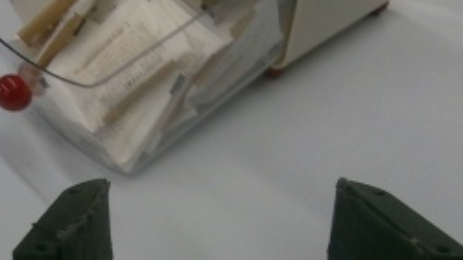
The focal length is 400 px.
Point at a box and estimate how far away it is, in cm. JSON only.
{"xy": [137, 37], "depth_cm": 18.3}
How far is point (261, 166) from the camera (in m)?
0.20
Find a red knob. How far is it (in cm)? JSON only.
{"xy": [11, 89], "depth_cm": 18.1}
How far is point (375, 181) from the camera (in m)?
0.19
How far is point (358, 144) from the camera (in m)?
0.21
